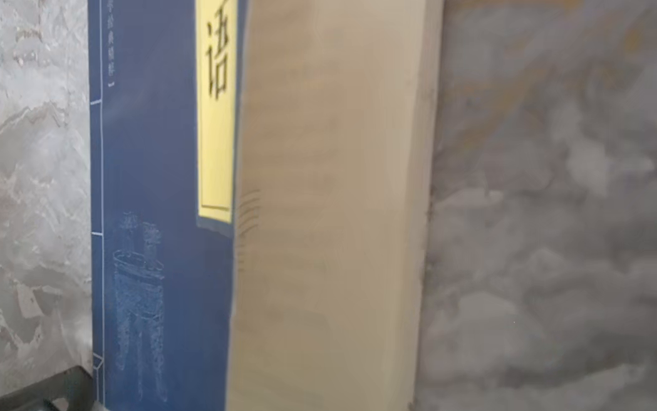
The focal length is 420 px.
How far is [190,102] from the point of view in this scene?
12.5 cm

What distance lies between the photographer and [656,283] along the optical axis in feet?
0.28

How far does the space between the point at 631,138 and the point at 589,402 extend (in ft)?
0.14

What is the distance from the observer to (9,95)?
0.741ft

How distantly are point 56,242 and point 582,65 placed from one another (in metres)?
0.22

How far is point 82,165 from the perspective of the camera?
18.0 centimetres

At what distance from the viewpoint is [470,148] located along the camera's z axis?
3.90 inches

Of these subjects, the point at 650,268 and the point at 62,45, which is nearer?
the point at 650,268

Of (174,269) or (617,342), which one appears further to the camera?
(174,269)

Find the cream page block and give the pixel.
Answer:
(331,214)

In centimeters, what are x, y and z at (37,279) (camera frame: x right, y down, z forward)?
(-16.6, 3.8, 20.8)

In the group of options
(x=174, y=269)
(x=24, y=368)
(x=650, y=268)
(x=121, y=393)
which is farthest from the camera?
(x=24, y=368)

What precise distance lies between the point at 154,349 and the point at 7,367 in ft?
0.62

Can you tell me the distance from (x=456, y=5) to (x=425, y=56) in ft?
0.04

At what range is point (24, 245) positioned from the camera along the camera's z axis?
0.22 m

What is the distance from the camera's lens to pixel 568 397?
0.09 m

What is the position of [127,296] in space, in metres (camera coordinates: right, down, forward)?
(-0.079, 0.033, 0.151)

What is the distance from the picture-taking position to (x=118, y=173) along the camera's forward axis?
154 millimetres
